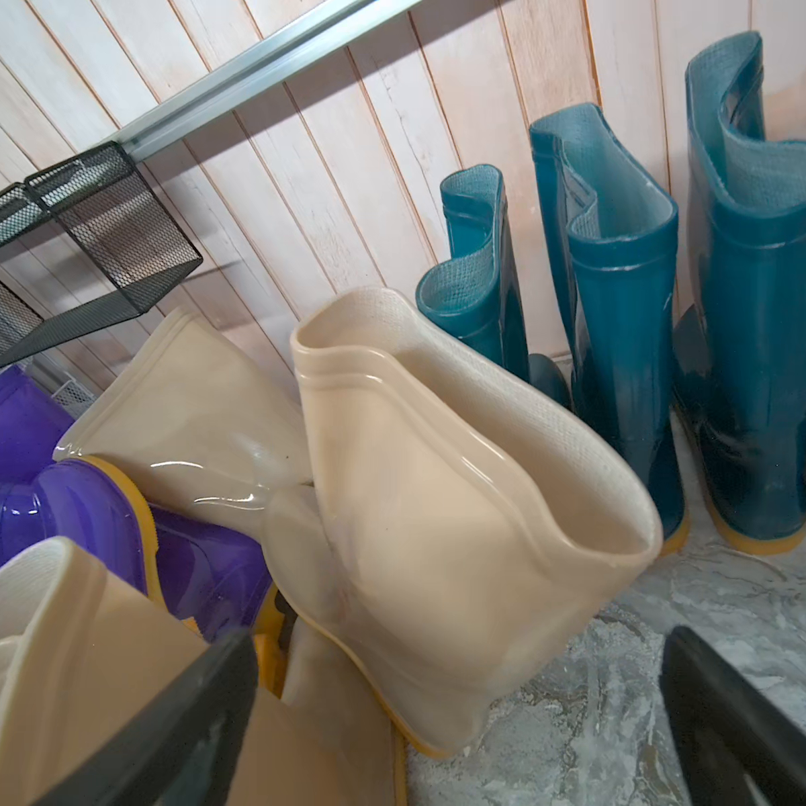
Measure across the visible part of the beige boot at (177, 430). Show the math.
Real span ≈ 17.2 cm
Edge pixels: (118, 379), (265, 506)
Span in pixels = √((265 − 118)² + (506 − 379)²) = 194 px
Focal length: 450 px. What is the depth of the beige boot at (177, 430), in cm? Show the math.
Depth = focal length × real span / span in pixels = 450 × 17.2 / 194 = 39.9 cm
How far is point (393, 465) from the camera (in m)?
0.197
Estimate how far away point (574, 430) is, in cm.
16.4
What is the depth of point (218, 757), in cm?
7.2
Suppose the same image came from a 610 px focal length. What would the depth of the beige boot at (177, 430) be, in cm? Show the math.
Depth = focal length × real span / span in pixels = 610 × 17.2 / 194 = 54.1 cm
